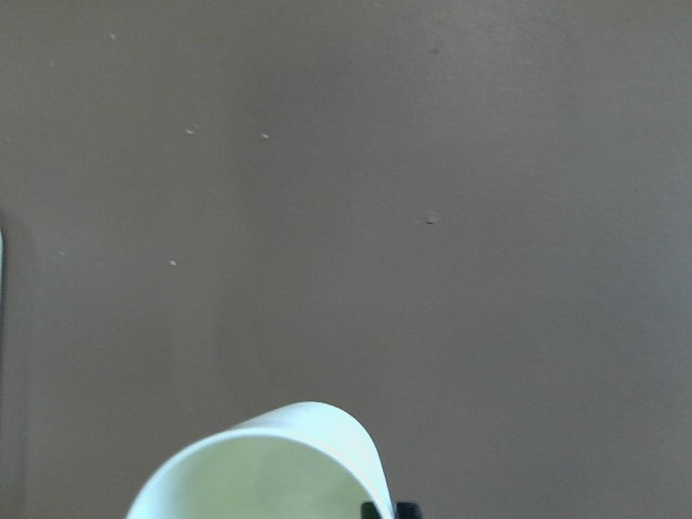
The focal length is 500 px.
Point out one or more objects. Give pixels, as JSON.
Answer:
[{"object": "pale yellow cup", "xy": [271, 466]}]

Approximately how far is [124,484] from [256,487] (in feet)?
0.356

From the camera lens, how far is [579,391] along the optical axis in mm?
243

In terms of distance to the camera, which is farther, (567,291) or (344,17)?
(344,17)

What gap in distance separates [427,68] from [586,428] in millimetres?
202

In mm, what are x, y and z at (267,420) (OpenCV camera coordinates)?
(-36, 73, 226)

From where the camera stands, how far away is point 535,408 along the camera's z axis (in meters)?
0.245

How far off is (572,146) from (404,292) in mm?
114

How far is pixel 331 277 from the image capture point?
0.271 meters

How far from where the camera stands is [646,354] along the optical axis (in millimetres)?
239

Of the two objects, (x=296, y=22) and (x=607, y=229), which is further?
(x=296, y=22)

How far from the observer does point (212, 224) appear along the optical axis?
0.287 m

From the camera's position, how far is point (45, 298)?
0.986 feet

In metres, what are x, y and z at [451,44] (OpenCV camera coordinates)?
(0.057, -0.117, 0.274)

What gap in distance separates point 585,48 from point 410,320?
170 millimetres

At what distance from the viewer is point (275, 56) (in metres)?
0.292

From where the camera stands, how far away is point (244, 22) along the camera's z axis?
0.978 feet

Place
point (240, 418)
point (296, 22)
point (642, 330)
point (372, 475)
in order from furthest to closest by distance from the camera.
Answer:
point (296, 22) → point (240, 418) → point (642, 330) → point (372, 475)
